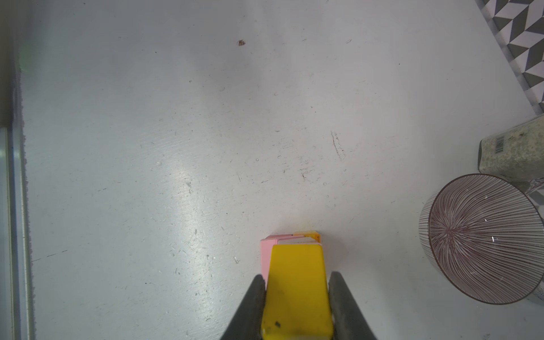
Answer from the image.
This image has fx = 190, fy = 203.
> Okay, how far behind point column 134, row 277 does point column 169, row 47 sit?
Options: 2.5 inches | 5.3 inches
2.5 inches
> Work out how far point column 376, row 192 is from the camera's viewpoint.
Options: 19.8 inches | 9.8 inches | 4.8 inches
9.8 inches
> What's the distance to point column 173, row 103 from the camera position?
Options: 21.2 inches | 10.8 inches
10.8 inches
